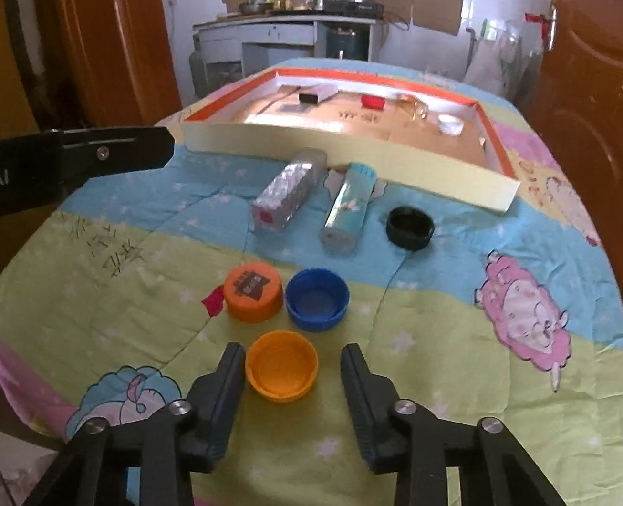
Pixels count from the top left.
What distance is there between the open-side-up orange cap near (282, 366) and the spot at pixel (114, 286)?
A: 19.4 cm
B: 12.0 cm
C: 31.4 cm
B
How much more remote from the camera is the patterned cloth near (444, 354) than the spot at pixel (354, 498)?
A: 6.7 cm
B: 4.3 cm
B
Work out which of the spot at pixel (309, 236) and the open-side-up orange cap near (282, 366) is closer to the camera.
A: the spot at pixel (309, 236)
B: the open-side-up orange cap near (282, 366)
B
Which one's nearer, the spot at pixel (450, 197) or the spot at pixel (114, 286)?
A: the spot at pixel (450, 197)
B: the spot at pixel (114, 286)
B
